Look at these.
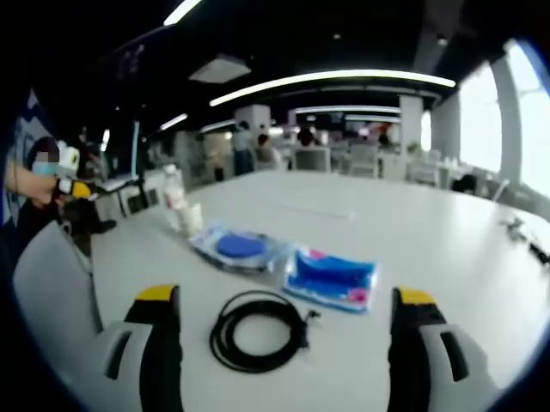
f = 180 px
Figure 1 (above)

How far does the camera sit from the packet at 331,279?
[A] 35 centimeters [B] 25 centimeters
[B]

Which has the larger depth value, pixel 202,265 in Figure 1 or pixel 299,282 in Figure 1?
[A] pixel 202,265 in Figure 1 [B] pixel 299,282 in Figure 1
[A]

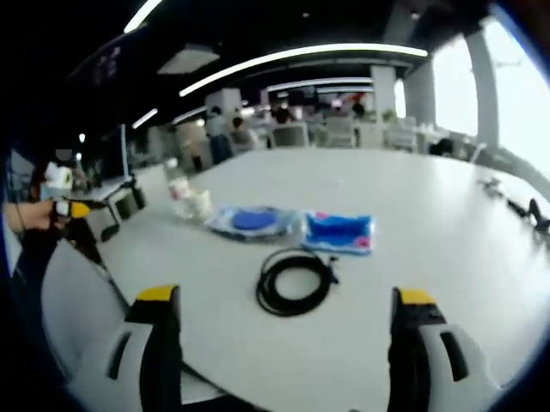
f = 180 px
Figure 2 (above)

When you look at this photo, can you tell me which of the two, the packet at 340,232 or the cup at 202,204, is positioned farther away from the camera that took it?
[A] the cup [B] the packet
[A]

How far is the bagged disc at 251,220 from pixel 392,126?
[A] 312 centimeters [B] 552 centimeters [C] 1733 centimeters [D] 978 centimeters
[A]

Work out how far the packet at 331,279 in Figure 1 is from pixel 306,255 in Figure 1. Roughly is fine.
6 centimeters

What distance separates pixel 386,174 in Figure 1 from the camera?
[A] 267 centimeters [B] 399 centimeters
[A]

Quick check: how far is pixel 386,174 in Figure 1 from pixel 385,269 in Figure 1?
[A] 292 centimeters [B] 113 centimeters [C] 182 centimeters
[A]

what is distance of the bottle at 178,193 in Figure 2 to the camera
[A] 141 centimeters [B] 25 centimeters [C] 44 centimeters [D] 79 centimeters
[C]

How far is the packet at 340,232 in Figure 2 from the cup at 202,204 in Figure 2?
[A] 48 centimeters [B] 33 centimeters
[B]

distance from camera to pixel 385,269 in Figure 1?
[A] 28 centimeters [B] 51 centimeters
[A]

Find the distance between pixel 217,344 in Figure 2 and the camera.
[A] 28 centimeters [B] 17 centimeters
[B]

